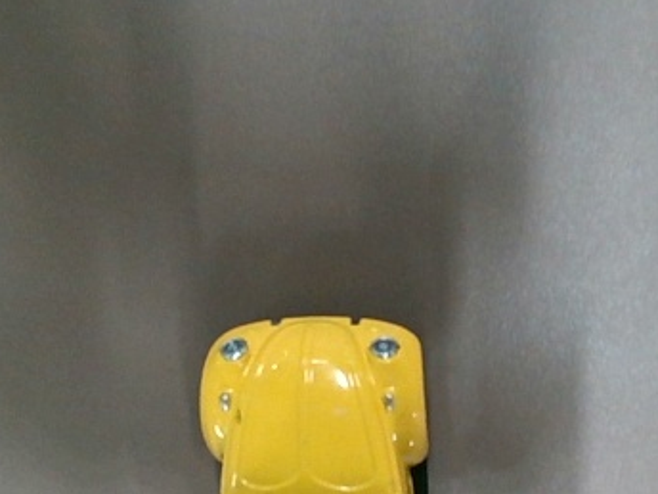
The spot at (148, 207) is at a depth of 16.5 centimeters.
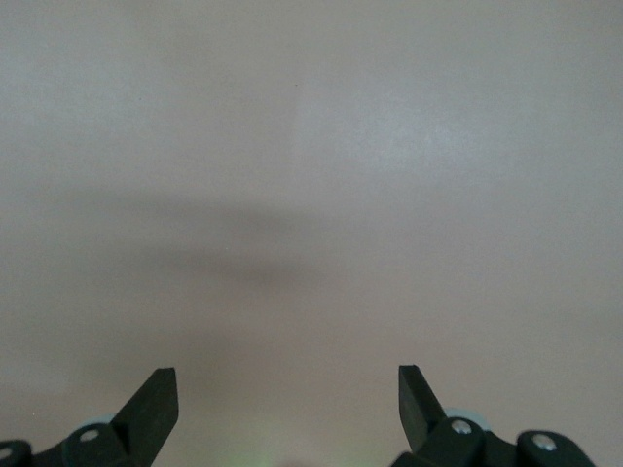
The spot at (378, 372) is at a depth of 63.0 centimeters.
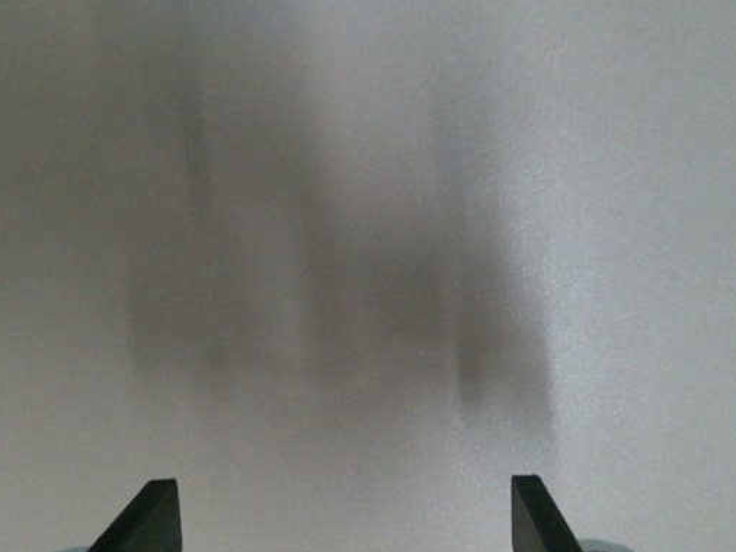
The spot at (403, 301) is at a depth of 20.6 centimeters.
